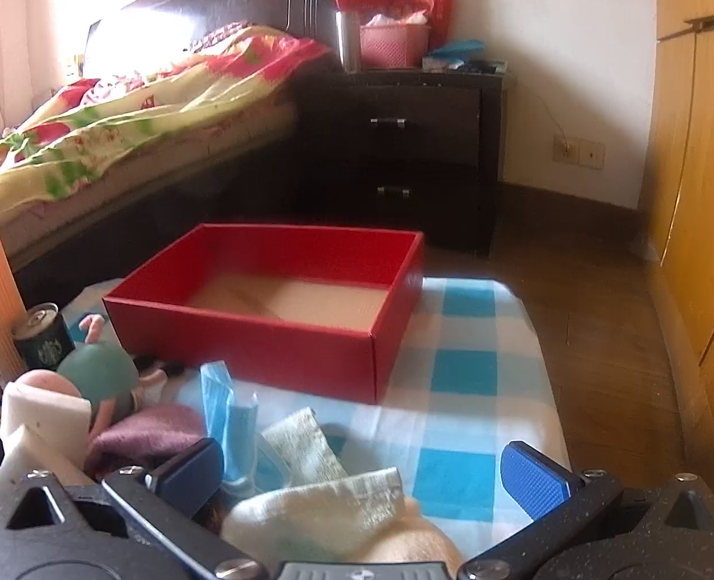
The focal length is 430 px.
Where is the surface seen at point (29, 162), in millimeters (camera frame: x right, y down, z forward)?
(-521, -226, 513)

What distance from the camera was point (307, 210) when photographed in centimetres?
127.6

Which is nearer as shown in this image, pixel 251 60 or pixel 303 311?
pixel 303 311

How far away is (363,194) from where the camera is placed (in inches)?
46.13

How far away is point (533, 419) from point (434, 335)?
0.129 meters

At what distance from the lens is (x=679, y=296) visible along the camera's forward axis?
68.8 centimetres

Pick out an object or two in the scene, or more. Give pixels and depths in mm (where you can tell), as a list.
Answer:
- pale green sock (336, 508): 181 mm
- blue-checked cloth (472, 377): 342 mm
- purple cloth (147, 434): 233 mm
- empty red box (267, 314)
- blue face mask (222, 406): 207 mm

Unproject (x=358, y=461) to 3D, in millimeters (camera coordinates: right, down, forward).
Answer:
(1, 119, 280)

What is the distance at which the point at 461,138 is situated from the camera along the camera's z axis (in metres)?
0.965

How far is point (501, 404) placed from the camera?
312mm

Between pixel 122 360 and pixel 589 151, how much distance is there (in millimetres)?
1361

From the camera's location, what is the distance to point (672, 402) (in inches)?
24.37

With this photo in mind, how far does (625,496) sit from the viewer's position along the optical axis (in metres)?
0.073

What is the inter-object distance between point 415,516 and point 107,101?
1.101m

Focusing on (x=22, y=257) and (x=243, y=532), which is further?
(x=22, y=257)

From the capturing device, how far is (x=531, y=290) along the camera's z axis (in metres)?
0.971

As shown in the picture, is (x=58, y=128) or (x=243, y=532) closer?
(x=243, y=532)

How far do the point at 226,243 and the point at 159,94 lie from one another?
27.69 inches
